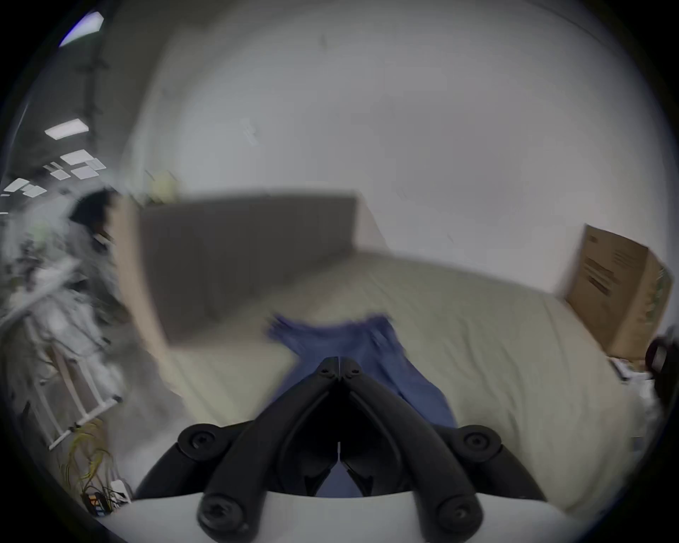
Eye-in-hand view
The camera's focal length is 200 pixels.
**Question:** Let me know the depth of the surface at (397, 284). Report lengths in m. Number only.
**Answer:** 0.831

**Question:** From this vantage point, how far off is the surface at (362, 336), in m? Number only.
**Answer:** 0.475

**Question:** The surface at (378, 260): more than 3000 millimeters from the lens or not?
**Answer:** no

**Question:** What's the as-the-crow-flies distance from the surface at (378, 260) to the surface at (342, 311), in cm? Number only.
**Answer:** 59.5

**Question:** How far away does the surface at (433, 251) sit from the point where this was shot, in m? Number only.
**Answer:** 1.121

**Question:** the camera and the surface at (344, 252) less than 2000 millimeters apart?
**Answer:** yes

